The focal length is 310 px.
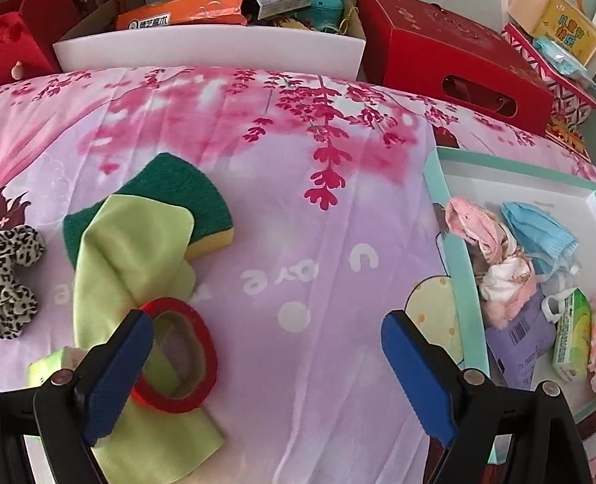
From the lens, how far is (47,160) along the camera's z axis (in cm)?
20.6

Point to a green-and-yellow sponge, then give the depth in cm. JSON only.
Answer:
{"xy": [186, 190], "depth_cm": 17.8}

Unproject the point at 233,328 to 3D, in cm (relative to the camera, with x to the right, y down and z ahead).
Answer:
(-3.6, 5.0, 17.2)

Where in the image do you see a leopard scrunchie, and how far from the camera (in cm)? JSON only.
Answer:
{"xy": [7, 281], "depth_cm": 12.3}

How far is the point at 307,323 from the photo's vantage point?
0.179 m

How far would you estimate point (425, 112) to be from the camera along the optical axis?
29.5cm

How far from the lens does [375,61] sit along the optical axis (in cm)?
38.7

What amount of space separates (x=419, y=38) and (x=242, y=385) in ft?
1.414

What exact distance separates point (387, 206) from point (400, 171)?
0.137ft

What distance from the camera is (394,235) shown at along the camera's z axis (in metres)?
0.218

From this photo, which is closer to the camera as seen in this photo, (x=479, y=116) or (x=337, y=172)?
(x=337, y=172)

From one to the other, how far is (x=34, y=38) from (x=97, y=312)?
383 mm

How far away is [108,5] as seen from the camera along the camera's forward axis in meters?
0.345

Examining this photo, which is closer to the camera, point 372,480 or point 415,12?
point 372,480

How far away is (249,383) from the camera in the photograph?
157mm

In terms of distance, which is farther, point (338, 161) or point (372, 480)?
point (338, 161)

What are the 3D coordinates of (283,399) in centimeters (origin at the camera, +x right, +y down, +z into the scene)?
(-0.6, 8.7, 15.5)

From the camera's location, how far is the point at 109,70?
280 millimetres

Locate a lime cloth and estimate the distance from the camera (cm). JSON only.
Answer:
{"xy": [120, 256], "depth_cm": 14.3}

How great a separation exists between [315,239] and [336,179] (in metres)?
0.057
